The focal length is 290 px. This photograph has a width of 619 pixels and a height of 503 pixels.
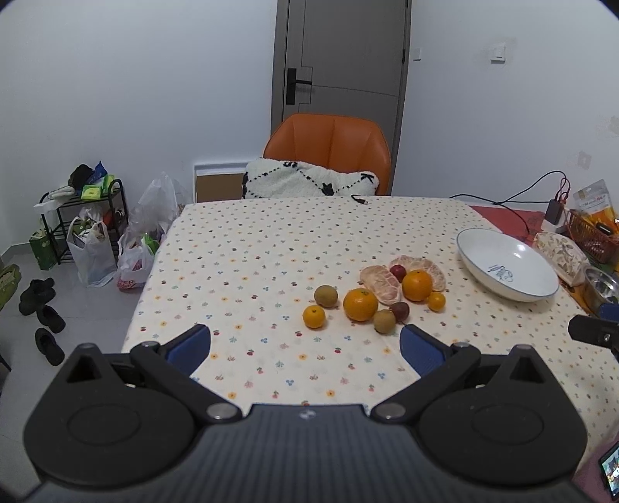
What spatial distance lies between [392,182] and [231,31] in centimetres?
149.2

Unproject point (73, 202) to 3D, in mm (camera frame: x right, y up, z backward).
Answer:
(-1460, 350, -1339)

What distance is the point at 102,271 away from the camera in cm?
141.1

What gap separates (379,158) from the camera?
0.961 m

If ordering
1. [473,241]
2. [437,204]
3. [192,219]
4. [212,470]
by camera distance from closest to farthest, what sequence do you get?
[212,470] < [473,241] < [192,219] < [437,204]

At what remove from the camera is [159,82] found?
1307 millimetres

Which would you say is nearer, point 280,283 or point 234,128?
point 280,283

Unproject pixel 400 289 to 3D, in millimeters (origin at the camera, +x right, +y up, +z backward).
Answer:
(118, -40, -348)

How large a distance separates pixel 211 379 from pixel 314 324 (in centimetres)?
12.2

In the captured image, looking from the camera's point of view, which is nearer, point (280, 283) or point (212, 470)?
point (212, 470)

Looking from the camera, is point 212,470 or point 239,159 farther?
point 239,159

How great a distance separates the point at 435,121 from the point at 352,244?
54.38 inches

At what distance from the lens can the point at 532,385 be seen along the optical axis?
0.055 metres

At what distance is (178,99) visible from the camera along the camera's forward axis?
139.4 centimetres

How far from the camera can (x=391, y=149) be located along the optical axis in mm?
1847

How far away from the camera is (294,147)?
3.383 feet

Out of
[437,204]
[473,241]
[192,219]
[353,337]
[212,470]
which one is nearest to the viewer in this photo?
[212,470]

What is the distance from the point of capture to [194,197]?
1659 millimetres

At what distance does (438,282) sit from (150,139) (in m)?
1.769

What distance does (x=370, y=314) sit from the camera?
0.309 metres

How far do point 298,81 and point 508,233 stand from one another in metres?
1.461

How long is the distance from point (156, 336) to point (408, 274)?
313 mm

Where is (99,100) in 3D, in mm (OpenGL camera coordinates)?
(-1285, 983, -1232)
